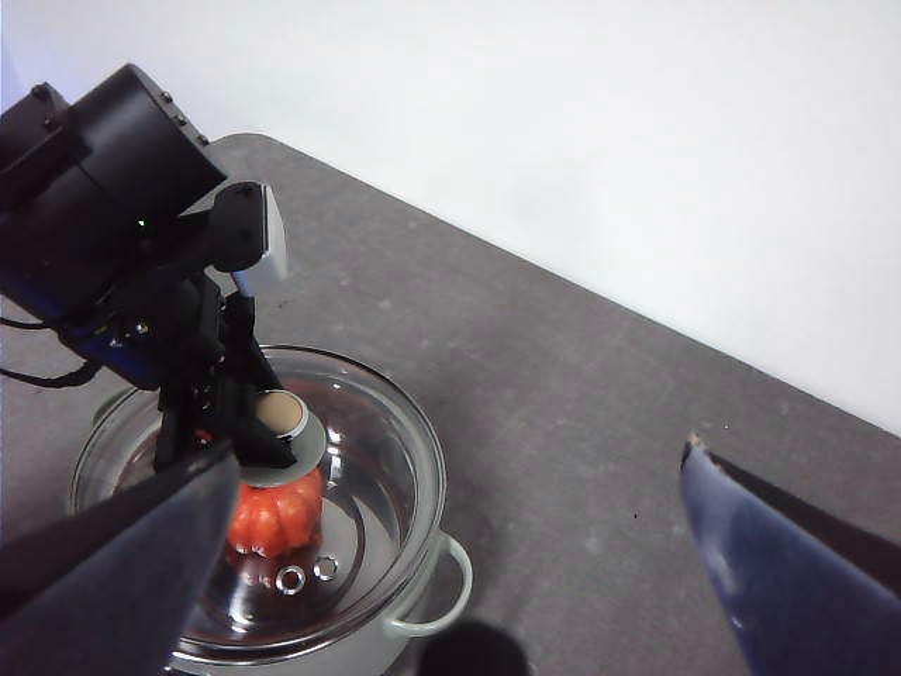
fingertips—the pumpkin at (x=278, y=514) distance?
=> 14.1 in
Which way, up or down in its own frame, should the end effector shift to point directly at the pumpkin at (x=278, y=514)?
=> down
